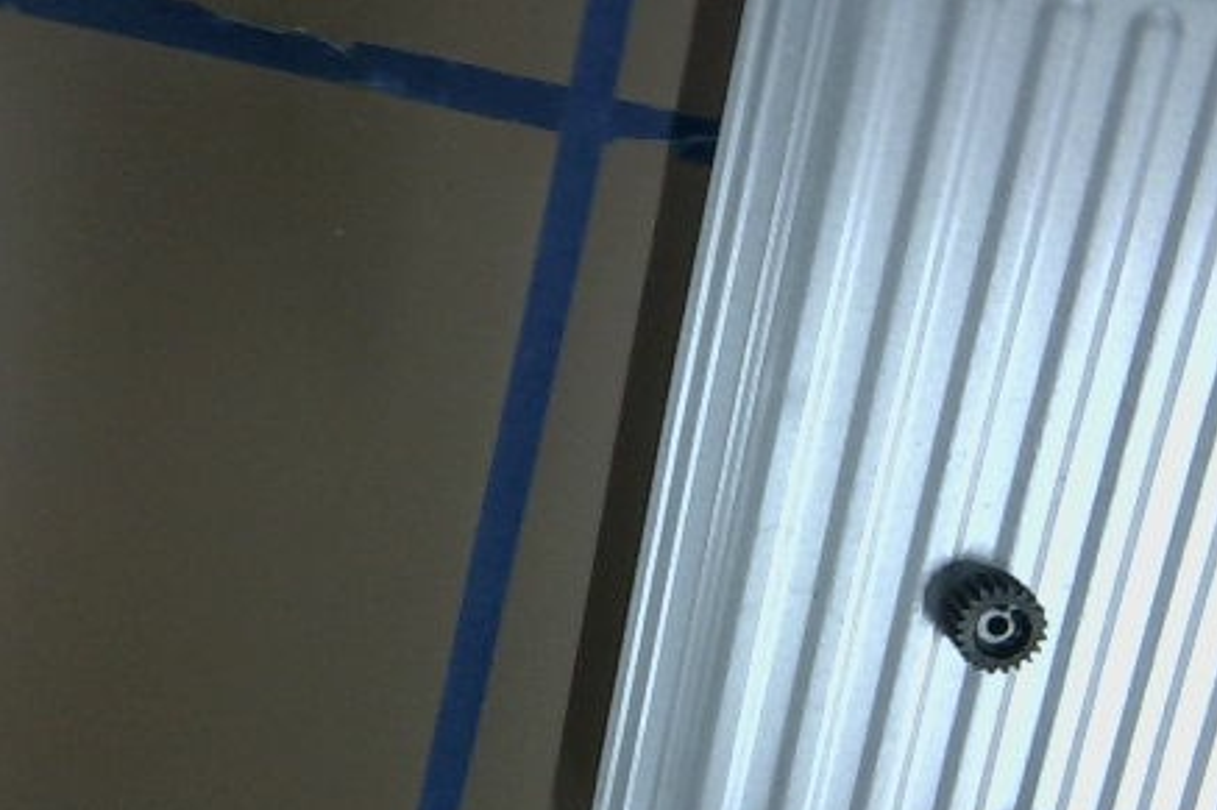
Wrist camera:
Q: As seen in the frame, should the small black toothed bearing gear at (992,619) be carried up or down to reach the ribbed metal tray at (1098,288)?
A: up
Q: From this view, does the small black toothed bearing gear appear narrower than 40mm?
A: yes
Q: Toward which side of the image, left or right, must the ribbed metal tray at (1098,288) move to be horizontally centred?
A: left
